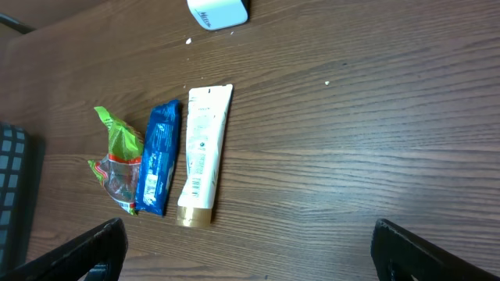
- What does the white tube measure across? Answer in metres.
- 0.049 m
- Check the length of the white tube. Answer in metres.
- 0.211 m
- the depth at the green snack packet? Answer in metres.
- 0.394 m
